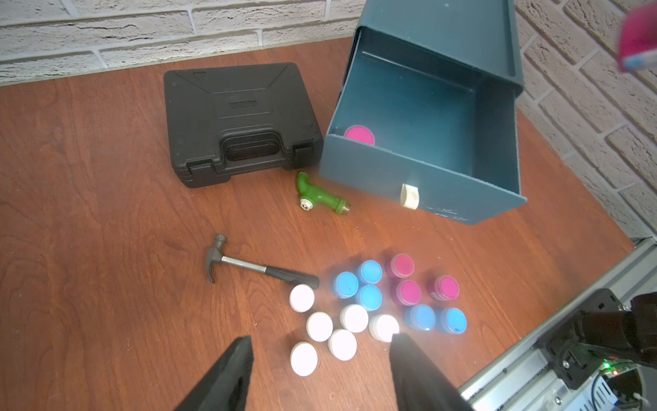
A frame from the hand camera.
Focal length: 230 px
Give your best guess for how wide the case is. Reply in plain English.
In reality, the case is 23 centimeters wide.

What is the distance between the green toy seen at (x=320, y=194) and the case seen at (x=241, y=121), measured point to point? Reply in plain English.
A string stretched from the green toy to the case would measure 17 centimeters.

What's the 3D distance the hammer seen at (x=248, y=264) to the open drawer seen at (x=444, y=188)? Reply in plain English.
The hammer and the open drawer sit about 28 centimeters from each other.

